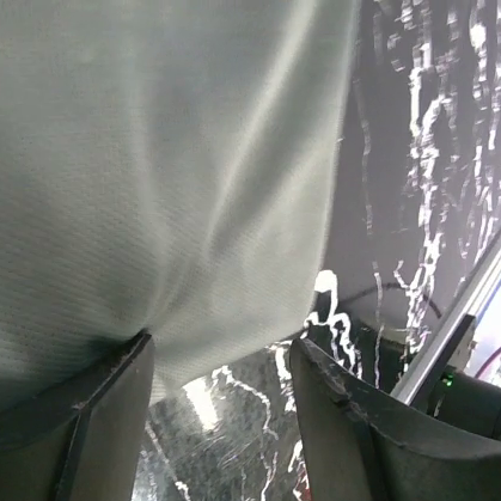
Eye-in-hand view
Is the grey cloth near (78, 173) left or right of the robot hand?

Horizontally, the grey cloth near (78, 173) is offset from the gripper to the left.

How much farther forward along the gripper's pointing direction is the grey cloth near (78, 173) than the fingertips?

The grey cloth near (78, 173) lies ahead of the gripper tips, along the gripper axis, by 0.3 inches.

